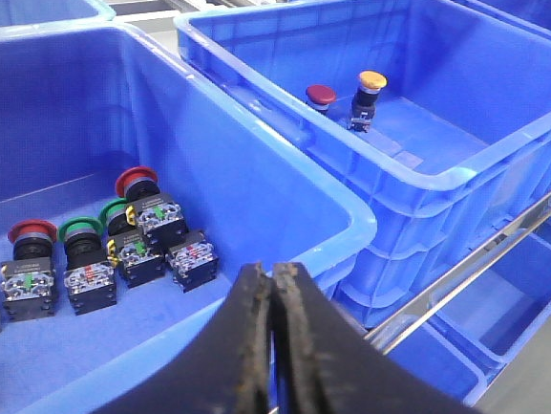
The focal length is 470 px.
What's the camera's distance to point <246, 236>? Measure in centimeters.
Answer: Maybe 37.7 cm.
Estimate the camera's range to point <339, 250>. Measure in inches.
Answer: The camera is 9.9 in from point <339, 250>.
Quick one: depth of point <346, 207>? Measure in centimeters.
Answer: Depth: 27.7 cm.
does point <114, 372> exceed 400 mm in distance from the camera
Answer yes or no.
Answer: no
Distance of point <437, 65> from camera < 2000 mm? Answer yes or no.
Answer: yes
